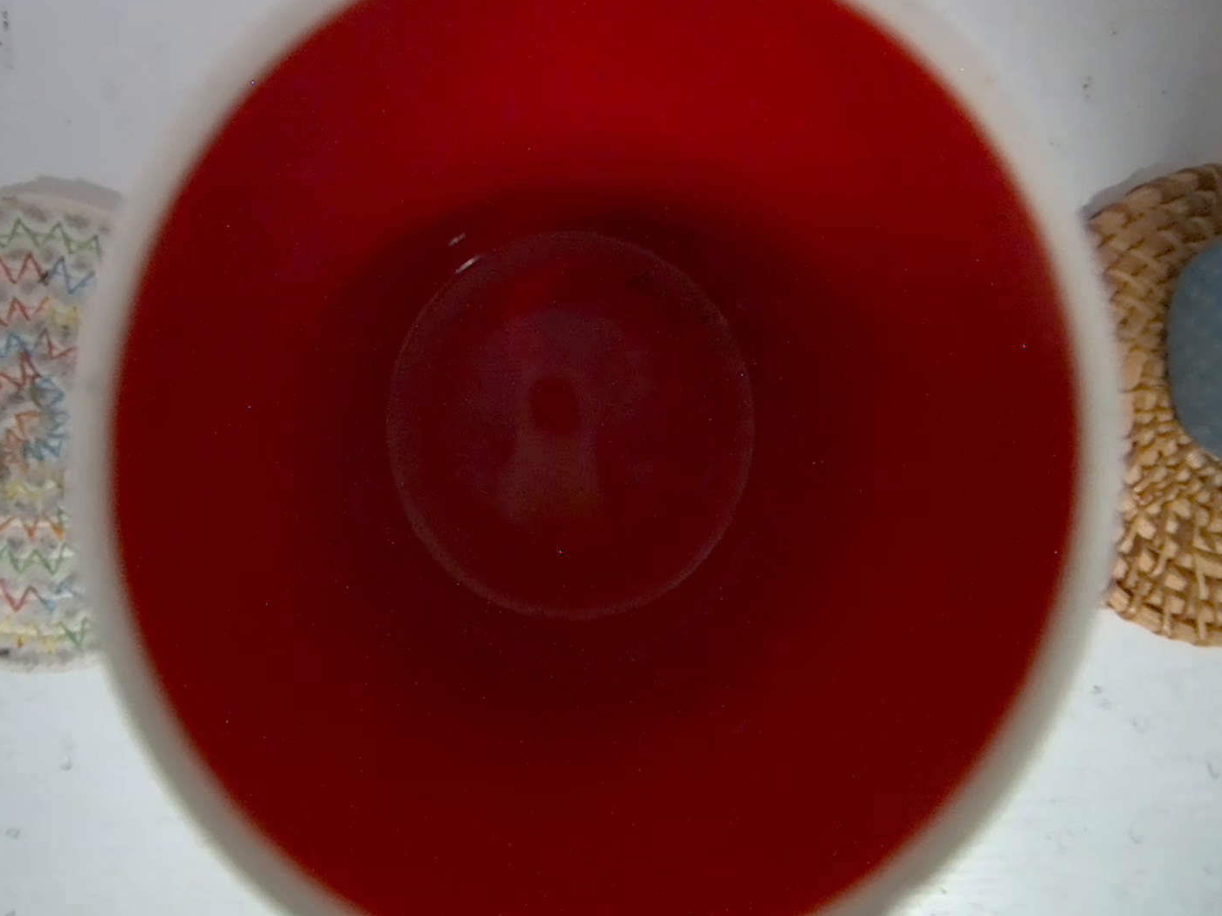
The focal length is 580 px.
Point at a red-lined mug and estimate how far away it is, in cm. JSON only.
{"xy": [596, 468], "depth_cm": 12.3}
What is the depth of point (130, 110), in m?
0.143
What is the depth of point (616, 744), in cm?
8.0
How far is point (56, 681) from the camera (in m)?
0.147
